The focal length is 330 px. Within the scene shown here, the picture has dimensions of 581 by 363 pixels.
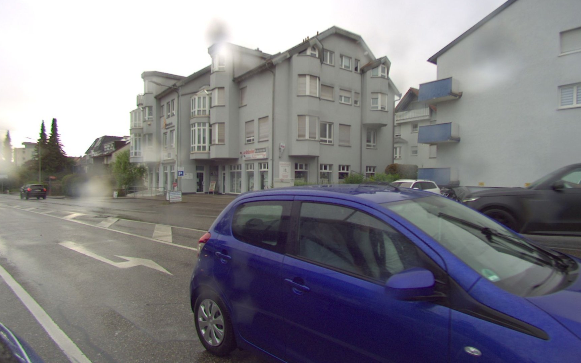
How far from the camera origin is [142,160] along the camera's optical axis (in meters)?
35.5

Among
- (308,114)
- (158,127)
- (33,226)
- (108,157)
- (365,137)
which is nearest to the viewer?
(33,226)

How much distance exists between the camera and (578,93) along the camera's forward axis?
16.4m

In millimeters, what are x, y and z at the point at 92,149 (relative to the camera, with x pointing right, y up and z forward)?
(-45525, 7226, 76464)

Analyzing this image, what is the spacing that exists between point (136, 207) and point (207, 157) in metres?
8.03

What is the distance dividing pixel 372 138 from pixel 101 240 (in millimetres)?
25321

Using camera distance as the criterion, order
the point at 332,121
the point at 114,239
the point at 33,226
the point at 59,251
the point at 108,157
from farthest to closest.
the point at 108,157, the point at 332,121, the point at 33,226, the point at 114,239, the point at 59,251

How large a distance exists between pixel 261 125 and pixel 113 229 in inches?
611

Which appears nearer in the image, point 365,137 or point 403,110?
point 365,137

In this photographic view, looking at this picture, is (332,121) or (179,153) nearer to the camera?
(332,121)

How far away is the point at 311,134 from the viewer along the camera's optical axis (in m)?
23.7

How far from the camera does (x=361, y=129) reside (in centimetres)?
2854

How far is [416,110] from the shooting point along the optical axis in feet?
131

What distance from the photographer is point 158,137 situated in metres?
34.0

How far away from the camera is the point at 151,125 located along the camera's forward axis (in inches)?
1337

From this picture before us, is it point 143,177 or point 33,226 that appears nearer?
point 33,226

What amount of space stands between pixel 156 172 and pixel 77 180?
497 inches

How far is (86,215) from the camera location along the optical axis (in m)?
15.9

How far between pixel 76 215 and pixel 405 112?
36.2m

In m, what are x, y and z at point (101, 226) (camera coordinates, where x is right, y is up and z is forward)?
(-6.63, -1.52, 11.64)

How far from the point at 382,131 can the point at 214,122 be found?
14737mm

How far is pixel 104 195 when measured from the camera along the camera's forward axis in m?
39.9

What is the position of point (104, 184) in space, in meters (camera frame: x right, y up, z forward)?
(-25.54, -0.37, 45.68)
